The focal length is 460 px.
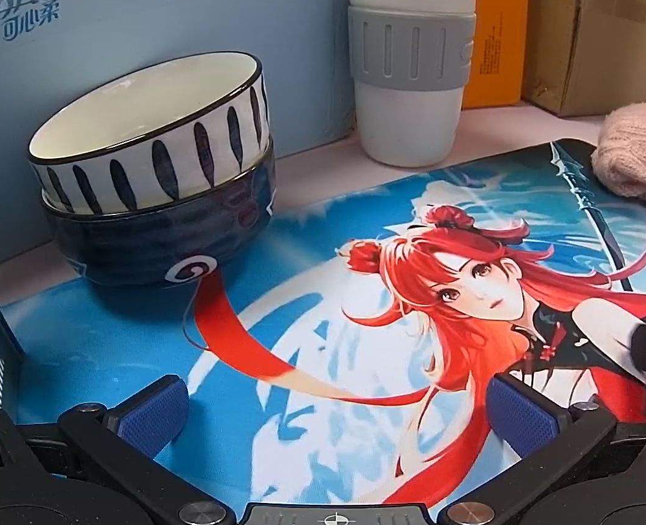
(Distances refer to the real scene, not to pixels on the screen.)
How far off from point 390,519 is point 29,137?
0.24 metres

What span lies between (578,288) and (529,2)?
1.089 feet

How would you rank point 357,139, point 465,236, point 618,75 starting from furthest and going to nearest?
point 618,75 > point 357,139 > point 465,236

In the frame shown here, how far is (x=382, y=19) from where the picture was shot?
230 millimetres

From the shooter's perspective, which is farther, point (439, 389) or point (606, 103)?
point (606, 103)

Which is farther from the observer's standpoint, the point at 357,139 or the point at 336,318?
the point at 357,139

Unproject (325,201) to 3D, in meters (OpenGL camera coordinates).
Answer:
(0.001, 0.034, -0.255)

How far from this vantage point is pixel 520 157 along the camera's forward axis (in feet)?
1.00

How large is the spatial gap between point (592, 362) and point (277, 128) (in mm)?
230

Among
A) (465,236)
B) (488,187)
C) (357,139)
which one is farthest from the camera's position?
(357,139)

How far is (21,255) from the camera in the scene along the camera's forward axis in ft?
0.73

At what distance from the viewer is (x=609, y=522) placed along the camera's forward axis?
1.94 inches

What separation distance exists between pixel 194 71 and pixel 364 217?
4.57 inches

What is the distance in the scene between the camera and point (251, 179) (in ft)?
0.58

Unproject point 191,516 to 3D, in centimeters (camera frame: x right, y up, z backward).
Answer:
(-2.1, -3.9, -6.1)

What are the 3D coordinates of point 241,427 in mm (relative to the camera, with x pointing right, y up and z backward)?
(-27, -54, -141)

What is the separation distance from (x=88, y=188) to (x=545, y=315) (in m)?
0.19

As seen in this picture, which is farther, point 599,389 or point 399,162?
point 399,162

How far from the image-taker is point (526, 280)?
0.20 metres

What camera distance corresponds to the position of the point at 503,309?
182 mm

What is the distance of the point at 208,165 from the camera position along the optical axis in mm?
157

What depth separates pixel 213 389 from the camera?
0.15m

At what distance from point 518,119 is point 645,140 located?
143 millimetres
